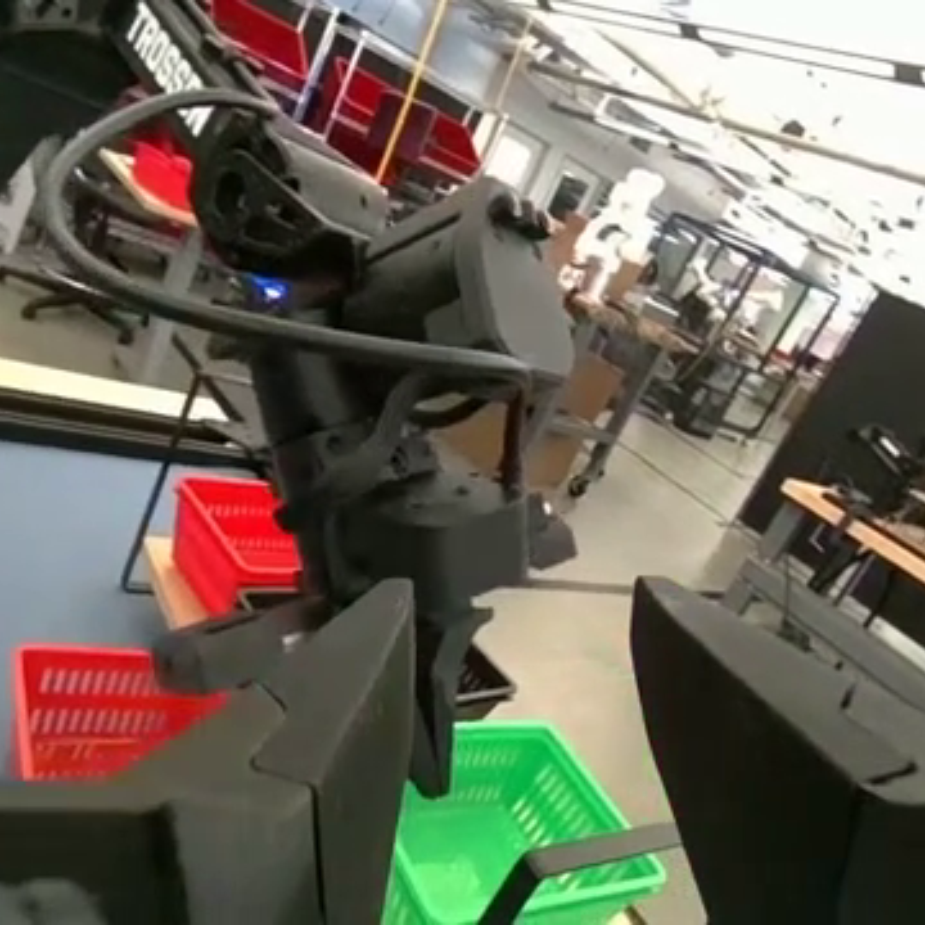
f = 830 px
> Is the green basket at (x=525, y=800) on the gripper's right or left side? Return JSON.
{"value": "right"}
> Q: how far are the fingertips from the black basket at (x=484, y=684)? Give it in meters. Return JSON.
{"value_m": 0.422}
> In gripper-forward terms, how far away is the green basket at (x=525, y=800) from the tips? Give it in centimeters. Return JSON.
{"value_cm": 28.9}
